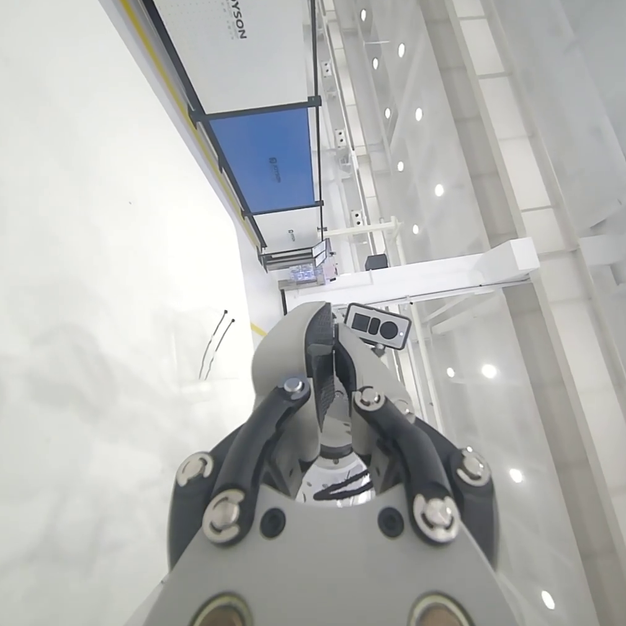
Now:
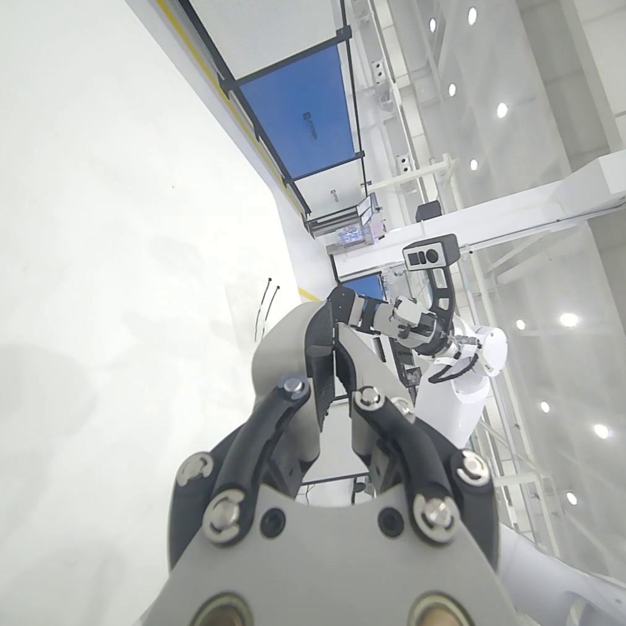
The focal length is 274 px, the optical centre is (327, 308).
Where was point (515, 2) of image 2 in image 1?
[450, 112]
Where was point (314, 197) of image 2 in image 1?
[271, 233]
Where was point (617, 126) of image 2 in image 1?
[522, 219]
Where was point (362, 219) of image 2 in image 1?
[316, 260]
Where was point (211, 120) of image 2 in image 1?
[183, 145]
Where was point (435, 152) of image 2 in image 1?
[385, 213]
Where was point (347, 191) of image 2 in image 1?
[304, 233]
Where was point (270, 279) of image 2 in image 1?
[225, 311]
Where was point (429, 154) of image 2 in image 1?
[379, 214]
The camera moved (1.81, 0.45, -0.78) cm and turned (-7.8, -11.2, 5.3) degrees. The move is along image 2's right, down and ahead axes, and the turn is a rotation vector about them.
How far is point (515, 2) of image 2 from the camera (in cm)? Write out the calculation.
In image 1: (450, 112)
Lens distortion: small
Corrected for the turn = (450, 112) rotated by (7.8, 11.2, -5.3) degrees = (517, 2)
Disparity in x = 517 - 515 = 2 px, too small to triangulate
Estimated depth: about 289.2 cm
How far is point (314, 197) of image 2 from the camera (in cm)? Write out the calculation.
In image 1: (271, 233)
Lens distortion: small
Corrected for the turn = (271, 233) rotated by (7.8, 11.2, -5.3) degrees = (315, 197)
Disparity in x = 315 - 314 = 1 px, too small to triangulate
Estimated depth: about 257.5 cm
